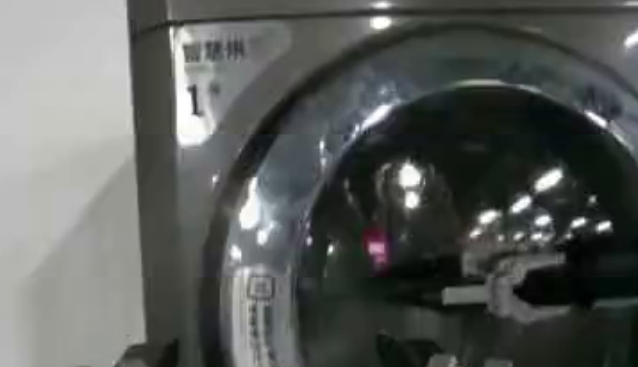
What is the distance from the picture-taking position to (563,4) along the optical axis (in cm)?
71.2

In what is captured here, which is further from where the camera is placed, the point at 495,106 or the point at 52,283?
the point at 52,283

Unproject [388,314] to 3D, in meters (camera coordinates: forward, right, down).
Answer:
(0.609, 0.070, 0.134)

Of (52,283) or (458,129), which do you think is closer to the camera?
(458,129)

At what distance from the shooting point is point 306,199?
23.26 inches

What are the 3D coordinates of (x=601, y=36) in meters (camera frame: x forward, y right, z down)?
(0.716, 0.319, -0.166)

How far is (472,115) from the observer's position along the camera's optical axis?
26.26 inches

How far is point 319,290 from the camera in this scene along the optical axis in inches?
23.72

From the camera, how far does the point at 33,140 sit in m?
1.302

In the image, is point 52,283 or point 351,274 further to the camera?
point 52,283

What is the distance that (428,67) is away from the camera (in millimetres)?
646

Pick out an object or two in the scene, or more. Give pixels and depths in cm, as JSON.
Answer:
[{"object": "door", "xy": [399, 199], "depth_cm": 64.4}]

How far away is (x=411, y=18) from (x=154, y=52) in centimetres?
27.8

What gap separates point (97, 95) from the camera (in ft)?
4.444

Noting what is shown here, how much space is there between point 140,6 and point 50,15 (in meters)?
0.887

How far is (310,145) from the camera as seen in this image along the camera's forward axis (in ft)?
1.992

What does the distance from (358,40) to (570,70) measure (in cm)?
23.6

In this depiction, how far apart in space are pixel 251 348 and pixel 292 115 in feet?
0.784
